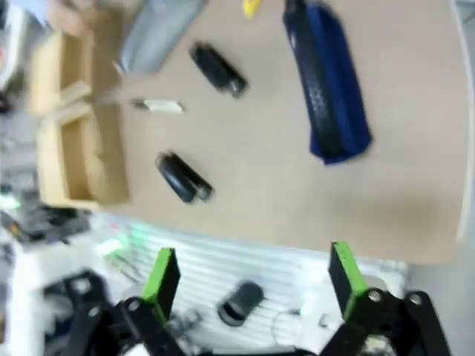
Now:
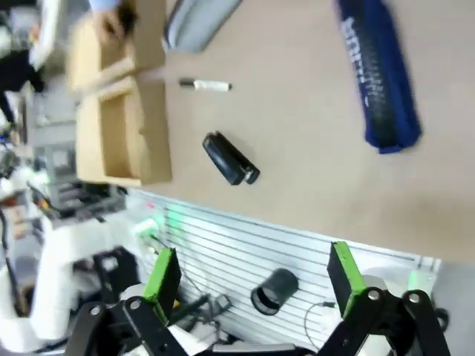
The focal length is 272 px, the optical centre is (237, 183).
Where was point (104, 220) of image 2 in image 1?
[70, 242]
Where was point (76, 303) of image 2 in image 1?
[52, 327]
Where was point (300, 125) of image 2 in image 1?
[249, 141]
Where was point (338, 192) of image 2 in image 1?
[289, 204]
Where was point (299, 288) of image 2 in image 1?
[264, 298]
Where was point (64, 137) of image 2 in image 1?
[29, 160]
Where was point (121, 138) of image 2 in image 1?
[81, 160]
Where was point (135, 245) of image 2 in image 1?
[103, 266]
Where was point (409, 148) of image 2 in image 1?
[358, 156]
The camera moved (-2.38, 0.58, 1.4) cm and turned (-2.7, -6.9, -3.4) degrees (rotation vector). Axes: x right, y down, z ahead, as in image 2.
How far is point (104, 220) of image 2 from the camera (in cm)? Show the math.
Match in image 1: (70, 242)
Lens distortion: too large to triangulate
Estimated depth ≈ 83.0 cm
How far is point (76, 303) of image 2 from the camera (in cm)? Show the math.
Match in image 1: (52, 327)
Lens distortion: too large to triangulate
Estimated depth ≈ 214.9 cm
